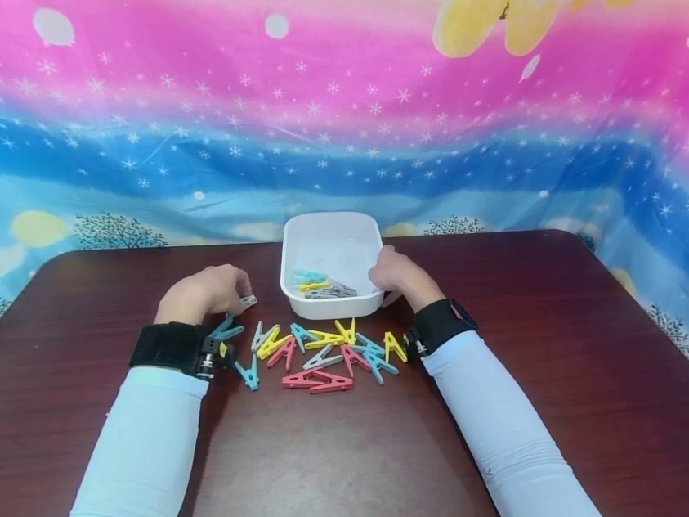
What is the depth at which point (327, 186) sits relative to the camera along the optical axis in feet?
2.125

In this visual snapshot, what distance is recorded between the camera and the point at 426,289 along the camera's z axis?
0.477 m

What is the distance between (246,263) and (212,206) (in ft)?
0.401

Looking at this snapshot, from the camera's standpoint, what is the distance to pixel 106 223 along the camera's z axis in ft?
2.242

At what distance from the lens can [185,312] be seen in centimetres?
43.6

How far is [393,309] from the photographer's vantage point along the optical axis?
58.9 centimetres

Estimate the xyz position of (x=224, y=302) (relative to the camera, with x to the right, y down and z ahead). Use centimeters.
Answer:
(-15.0, 6.2, 50.0)

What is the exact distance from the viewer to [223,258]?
2.353 feet

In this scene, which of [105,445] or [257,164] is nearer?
[105,445]

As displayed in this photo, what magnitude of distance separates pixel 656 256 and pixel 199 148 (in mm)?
735

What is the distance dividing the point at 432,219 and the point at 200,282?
451 mm

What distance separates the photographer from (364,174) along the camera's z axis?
2.050 ft

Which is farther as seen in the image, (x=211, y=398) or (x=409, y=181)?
(x=409, y=181)

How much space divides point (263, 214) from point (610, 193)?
66.3 centimetres

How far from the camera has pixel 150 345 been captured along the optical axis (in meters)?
0.407

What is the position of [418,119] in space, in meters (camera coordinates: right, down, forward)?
(0.105, -0.218, 0.541)

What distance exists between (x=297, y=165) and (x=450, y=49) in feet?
0.900

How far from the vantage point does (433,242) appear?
0.782 metres

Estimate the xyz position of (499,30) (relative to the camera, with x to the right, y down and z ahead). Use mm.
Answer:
(187, -305, 456)

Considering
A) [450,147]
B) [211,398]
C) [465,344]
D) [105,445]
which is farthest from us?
[450,147]

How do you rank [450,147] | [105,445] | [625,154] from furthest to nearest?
[625,154]
[450,147]
[105,445]

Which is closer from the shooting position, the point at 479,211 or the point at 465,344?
the point at 465,344

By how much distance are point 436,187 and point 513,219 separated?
19.4 centimetres
